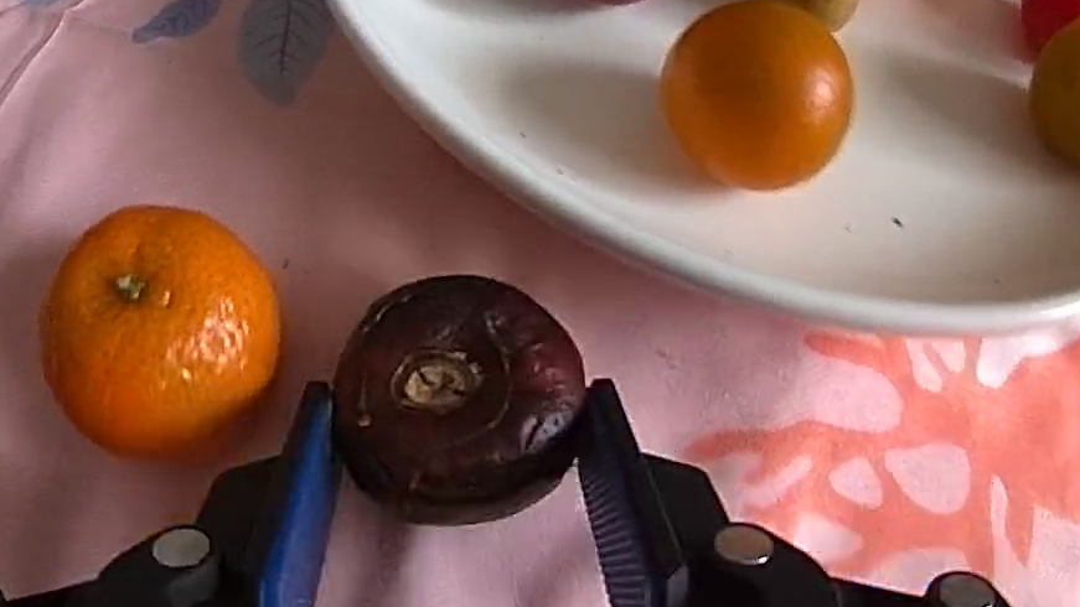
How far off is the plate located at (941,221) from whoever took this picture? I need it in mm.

Somewhere near 139 millimeters.

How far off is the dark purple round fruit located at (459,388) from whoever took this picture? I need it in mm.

Somewhere near 111 millimeters.

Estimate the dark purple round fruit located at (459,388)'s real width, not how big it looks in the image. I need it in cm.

Maybe 3.8 centimeters.

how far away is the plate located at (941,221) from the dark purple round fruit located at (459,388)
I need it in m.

Close to 0.108 meters.

